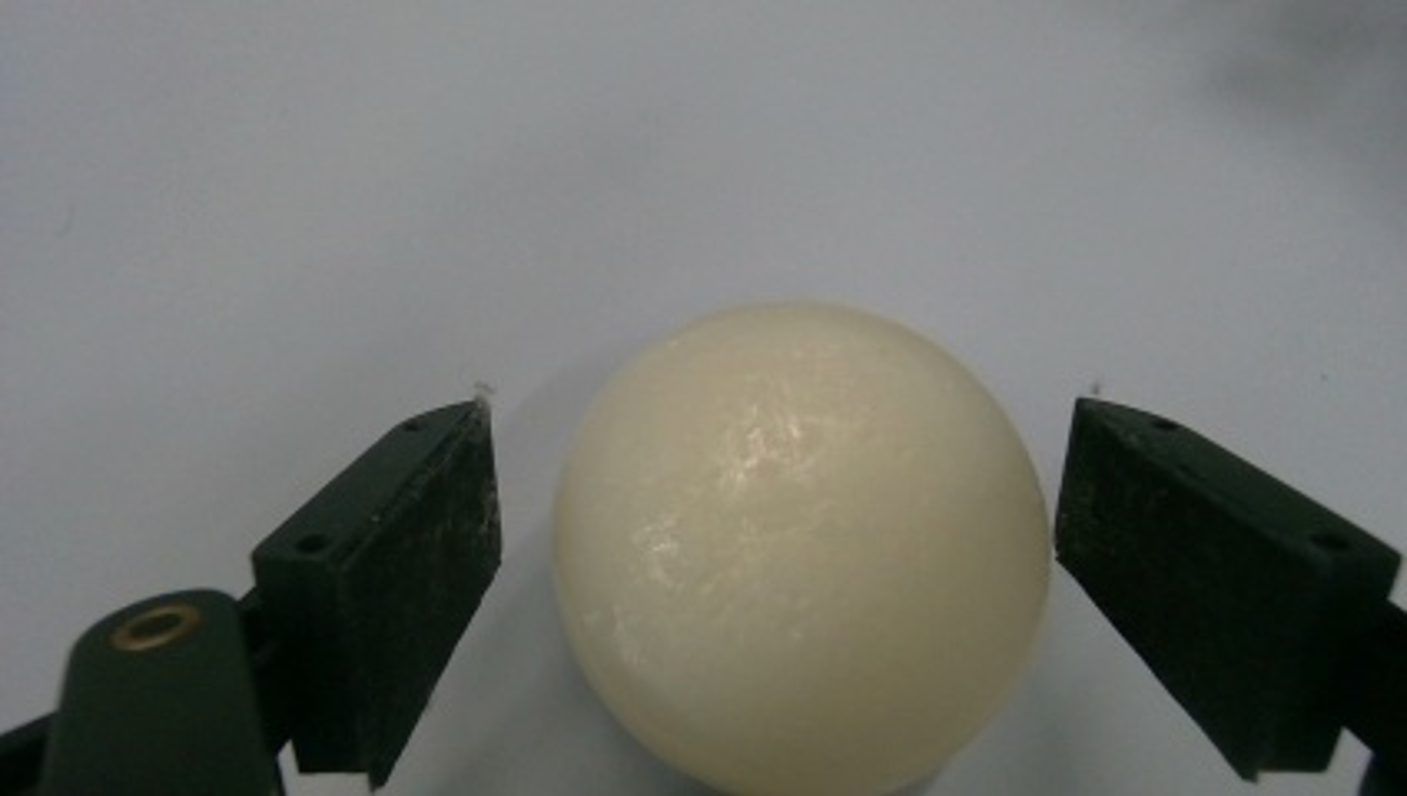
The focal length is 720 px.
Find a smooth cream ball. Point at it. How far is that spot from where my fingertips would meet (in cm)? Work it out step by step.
Where the fingertips would meet: at (765, 446), depth: about 11.4 cm
Smooth cream ball: at (804, 552), depth: about 8.6 cm
Ahead = object depth - fingertip depth = 8.6 - 11.4 = -2.8 cm
Right of the fingertips: about 0.2 cm
Down from the fingertips: about 1.1 cm
Total distance = sqrt(ahead^2 + right^2 + down^2) = sqrt((-2.8)^2 + 0.2^2 + 1.1^2) = 3.0 cm
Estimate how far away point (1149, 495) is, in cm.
7.9
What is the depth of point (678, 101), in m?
0.167
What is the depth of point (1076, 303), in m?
0.146
